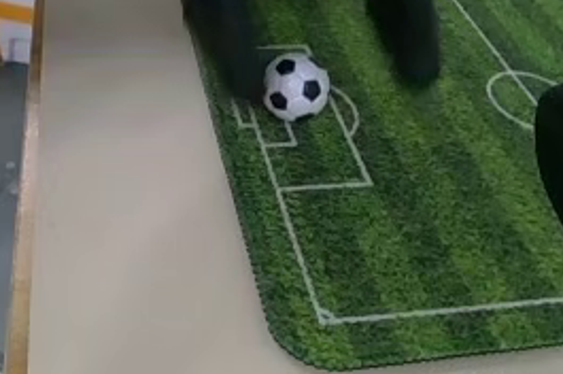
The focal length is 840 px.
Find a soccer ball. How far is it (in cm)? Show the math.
Pixel: (298, 81)
Endpoints: (296, 54), (296, 120)
Size in the image = 120 − 54 = 66 px
Real size ≈ 2.2 cm
Distance = focal length × real size ÷ size in the image = 840 × 2.2 ÷ 66 = 28.0 cm
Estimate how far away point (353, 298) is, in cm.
22.1
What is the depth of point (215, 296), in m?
0.220
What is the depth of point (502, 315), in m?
0.220
